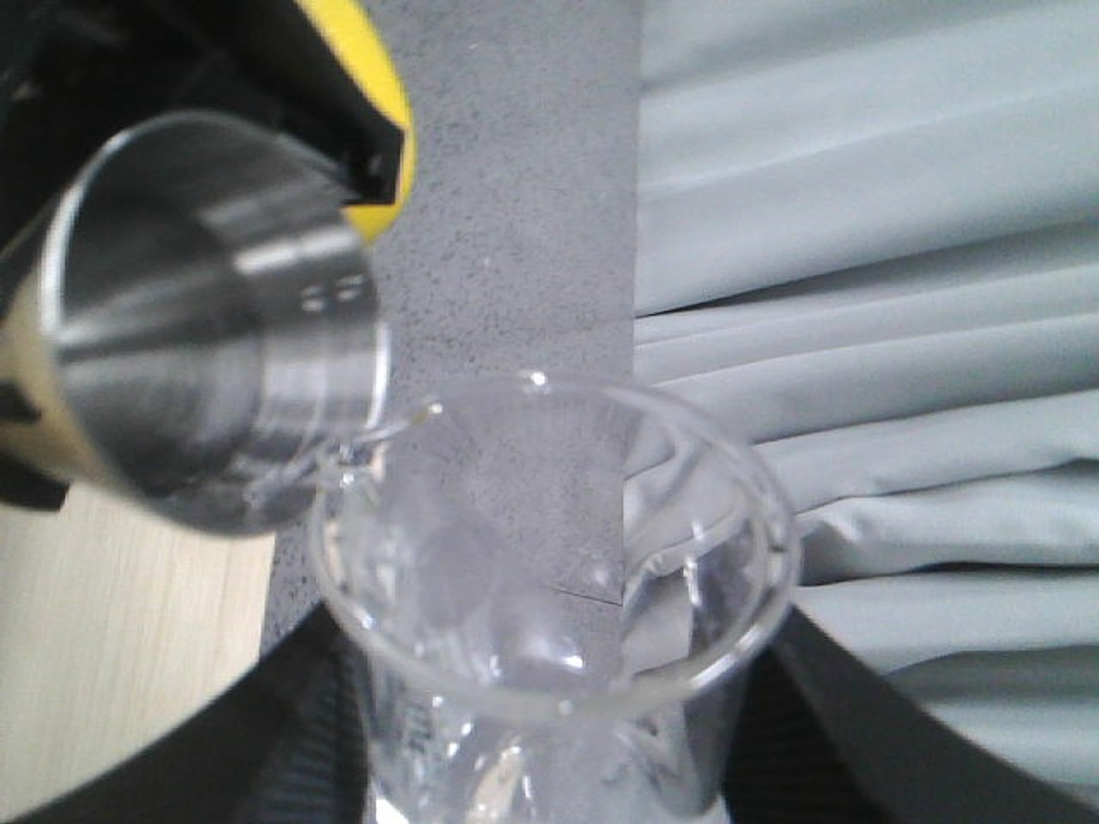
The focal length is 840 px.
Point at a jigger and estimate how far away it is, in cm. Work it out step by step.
Position in the image: (193, 339)
Edge pixels: (194, 112), (194, 526)
Size in pixels = 526 - 112 = 414 px
Physical size: about 5.0 cm
Distance = focal length * physical size / size in pixels = 840 * 5.0 / 414 = 10.1 cm
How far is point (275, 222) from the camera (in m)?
0.111
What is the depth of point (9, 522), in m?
0.192
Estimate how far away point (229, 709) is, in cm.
7.8
